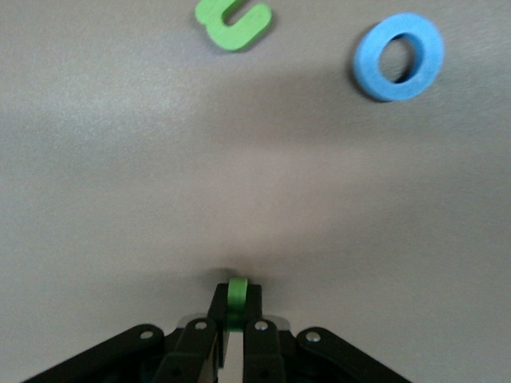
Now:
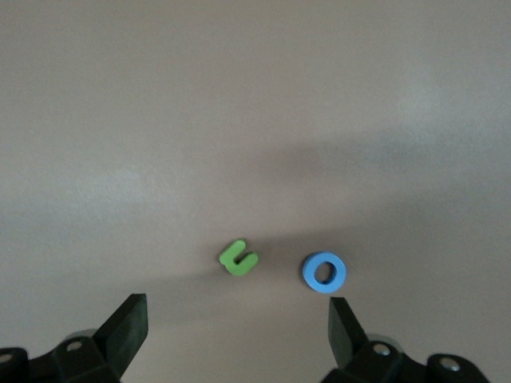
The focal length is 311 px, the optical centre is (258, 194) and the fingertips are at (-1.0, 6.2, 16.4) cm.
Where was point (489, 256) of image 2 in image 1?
out of view
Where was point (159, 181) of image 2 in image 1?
out of view
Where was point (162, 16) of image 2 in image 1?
out of view
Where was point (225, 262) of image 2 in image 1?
[206, 17]
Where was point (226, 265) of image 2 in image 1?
[207, 24]
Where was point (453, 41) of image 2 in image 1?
out of view
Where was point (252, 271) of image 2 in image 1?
[259, 46]
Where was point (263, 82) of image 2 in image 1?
out of view
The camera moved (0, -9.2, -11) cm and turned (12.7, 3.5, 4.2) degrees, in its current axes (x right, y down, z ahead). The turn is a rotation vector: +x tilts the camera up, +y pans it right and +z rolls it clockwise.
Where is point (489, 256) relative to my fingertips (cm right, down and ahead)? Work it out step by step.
Match in image 1: out of view, so can't triangulate
Depth by eye ≈ 25.3 cm
Right of the camera ≈ 19.1 cm
Down from the camera ≈ 5.1 cm
From the fingertips = (right, down, depth) − fingertips = (19.1, 5.1, 25.3) − (-1.0, 6.2, 16.4) = (20.1, -1.1, 8.9) cm
Between the fingers? no
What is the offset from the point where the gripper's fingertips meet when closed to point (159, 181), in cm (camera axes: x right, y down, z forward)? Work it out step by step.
Match in image 1: out of view, so can't triangulate
Depth by eye ≈ 24.1 cm
Right of the camera = (x − centre x) × depth ÷ focal length = (159 − 258) × 24.1 ÷ 311 = -7.7 cm
Down from the camera = (y − centre y) × depth ÷ focal length = (181 − 194) × 24.1 ÷ 311 = -1.0 cm
From the fingertips = (right, down, depth) − fingertips = (-7.7, -1.0, 24.1) − (-1.0, 6.2, 16.4) = (-6.7, -7.2, 7.7) cm
Between the fingers? no
